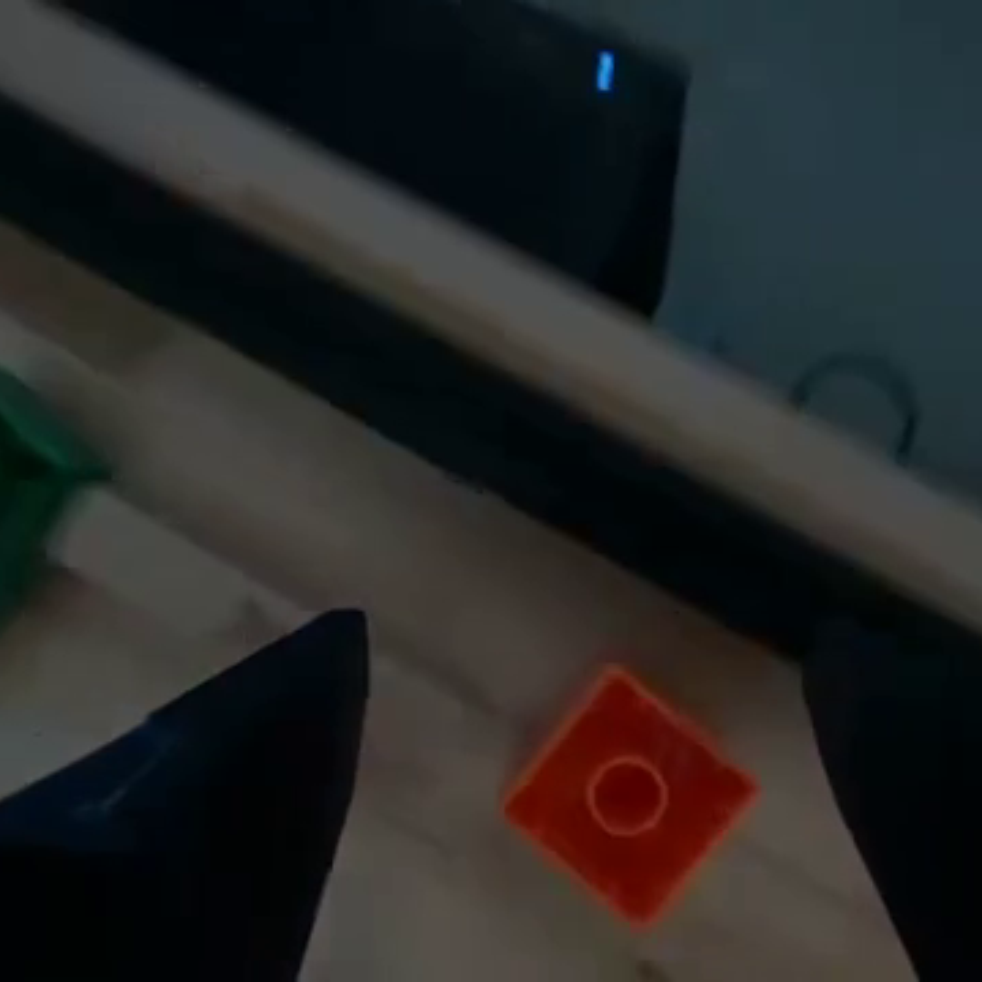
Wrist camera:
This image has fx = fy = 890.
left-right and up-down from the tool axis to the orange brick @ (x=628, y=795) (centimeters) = 1 right, 4 down
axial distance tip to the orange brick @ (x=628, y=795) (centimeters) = 2
